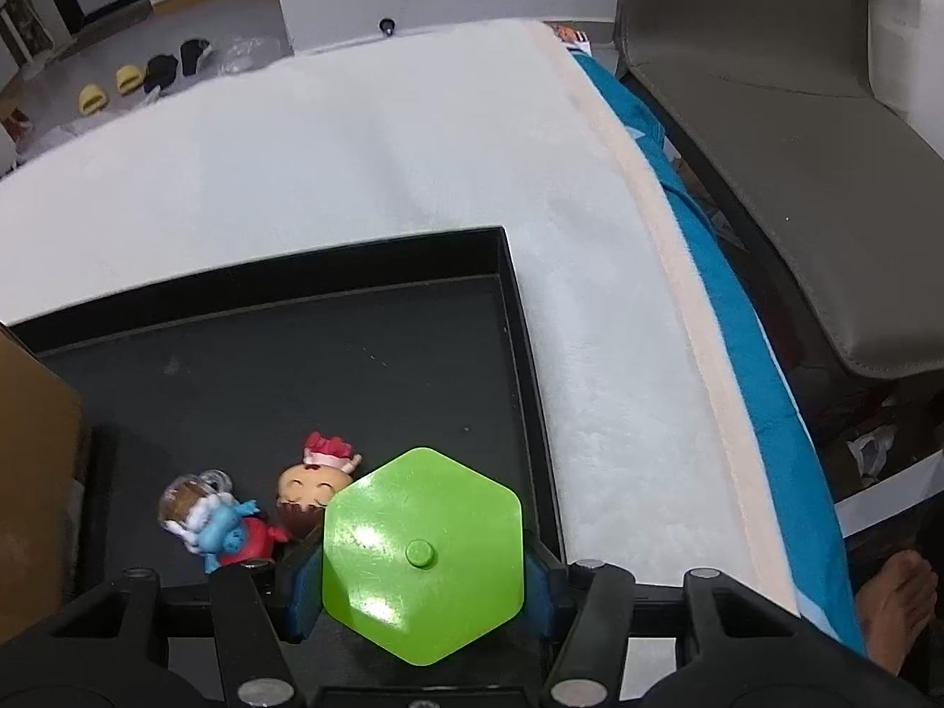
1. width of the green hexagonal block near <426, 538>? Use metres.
0.046 m
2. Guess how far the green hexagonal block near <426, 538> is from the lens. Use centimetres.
12.3 cm
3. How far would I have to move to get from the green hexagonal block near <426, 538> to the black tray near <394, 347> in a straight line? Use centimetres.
15.8 cm
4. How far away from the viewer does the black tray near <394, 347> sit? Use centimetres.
26.7 cm
